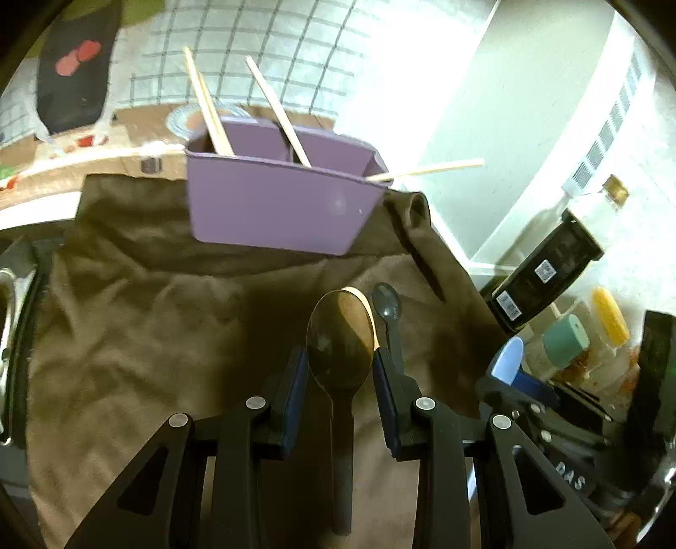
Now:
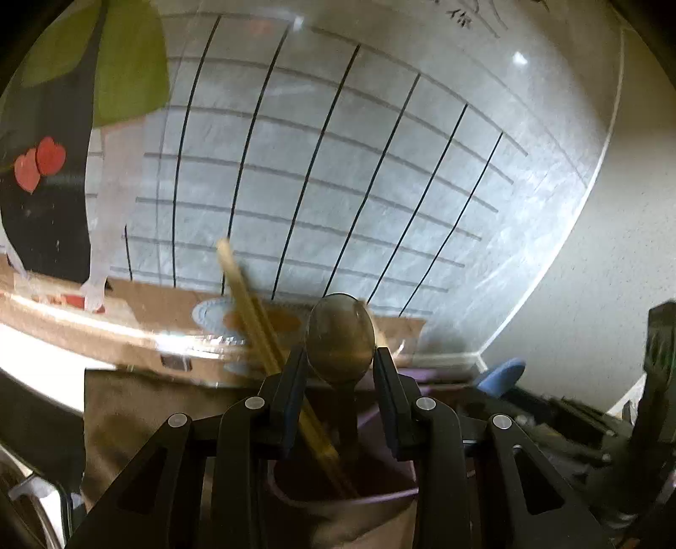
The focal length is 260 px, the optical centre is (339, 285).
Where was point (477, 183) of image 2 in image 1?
[345, 19]
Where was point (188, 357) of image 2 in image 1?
[160, 157]
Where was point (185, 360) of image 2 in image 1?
[157, 161]
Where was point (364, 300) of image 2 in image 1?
[278, 98]
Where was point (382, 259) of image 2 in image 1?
[284, 67]
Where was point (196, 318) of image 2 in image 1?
[169, 125]
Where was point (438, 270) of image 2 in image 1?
[332, 77]
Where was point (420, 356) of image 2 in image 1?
hidden
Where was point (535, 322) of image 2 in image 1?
[448, 134]
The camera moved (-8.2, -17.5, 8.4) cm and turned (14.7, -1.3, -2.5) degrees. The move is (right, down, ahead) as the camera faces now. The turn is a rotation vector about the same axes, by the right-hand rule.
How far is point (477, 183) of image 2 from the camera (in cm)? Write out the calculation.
Same point in image 1: (345, 19)
Lens distortion: too large to triangulate
Depth ≈ 16.9 cm
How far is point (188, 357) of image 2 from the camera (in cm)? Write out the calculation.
Same point in image 1: (160, 157)
Lens distortion: too large to triangulate
Depth ≈ 20.8 cm
